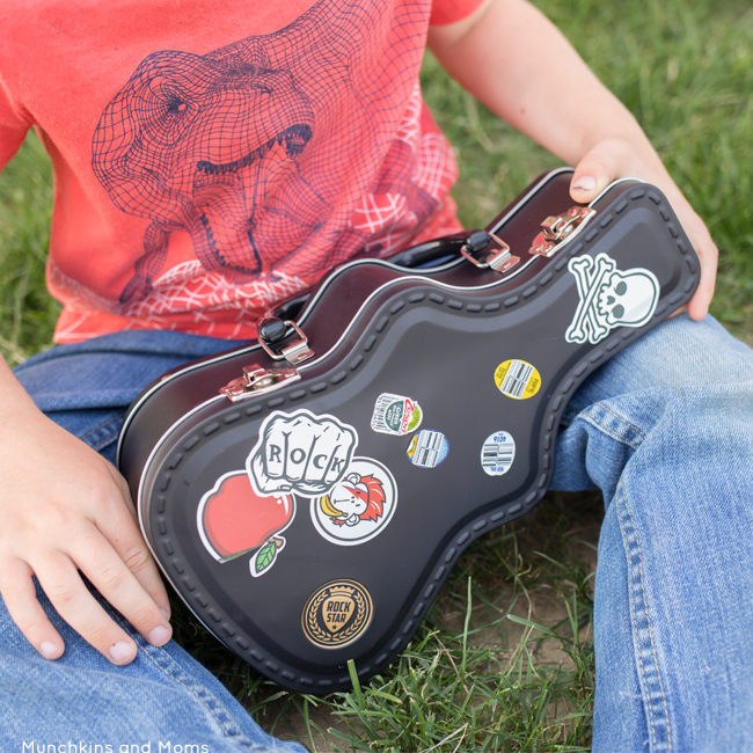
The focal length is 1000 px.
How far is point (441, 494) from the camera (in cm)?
51.5
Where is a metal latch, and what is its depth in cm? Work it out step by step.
Position in the image: (258, 381)
Opposite edges: (220, 392), (297, 372)
Size in pixels = sqrt((297 - 220)**2 + (392 - 372)**2) = 80 px
Physical size ~ 3.8 cm
Distance from the camera = focal length * physical size / size in pixels = 1000 * 3.8 / 80 = 47.5 cm
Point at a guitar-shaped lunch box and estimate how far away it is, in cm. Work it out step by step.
Position in the image: (392, 424)
Opposite edges: (183, 596), (665, 202)
Size in pixels = sqrt((665 - 183)**2 + (596 - 202)**2) = 623 px
Physical size ~ 31.1 cm
Distance from the camera = focal length * physical size / size in pixels = 1000 * 31.1 / 623 = 49.9 cm
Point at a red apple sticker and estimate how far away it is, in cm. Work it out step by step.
Position in the image: (243, 520)
Opposite edges: (203, 497), (284, 545)
Size in pixels = sqrt((284 - 203)**2 + (545 - 497)**2) = 94 px
Physical size ~ 4.4 cm
Distance from the camera = focal length * physical size / size in pixels = 1000 * 4.4 / 94 = 46.8 cm
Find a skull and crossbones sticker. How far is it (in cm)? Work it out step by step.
Position in the image: (609, 298)
Opposite edges: (565, 331), (655, 276)
Size in pixels = sqrt((655 - 565)**2 + (331 - 276)**2) = 105 px
Physical size ~ 5.7 cm
Distance from the camera = focal length * physical size / size in pixels = 1000 * 5.7 / 105 = 54.3 cm
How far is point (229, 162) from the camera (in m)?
0.531
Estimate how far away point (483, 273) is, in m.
0.535
